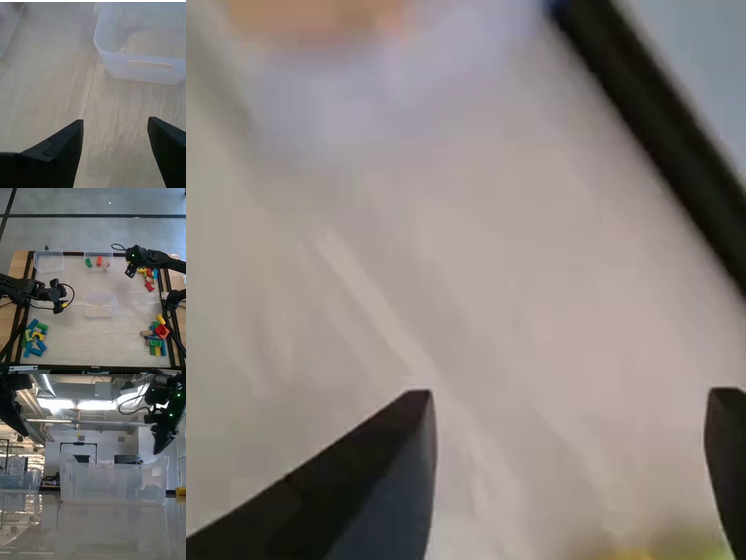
**Please estimate how far point [332, 277] lies from point [505, 466]. In cm, please. Round it.**
9

**distance camera point [505, 466]
In cm, please. Round it.**
25

**Depth ordering question: point [715, 425] in front of point [544, 275] relative to the camera? Yes or no?**
yes

**Camera distance of point [332, 277] (cm)? Round it.**
25

**quick q: point [453, 208] under 18 cm from the cam? Yes or no?**
no

**What's the distance to point [383, 261] from the camera position (cm)? Round it.**
26

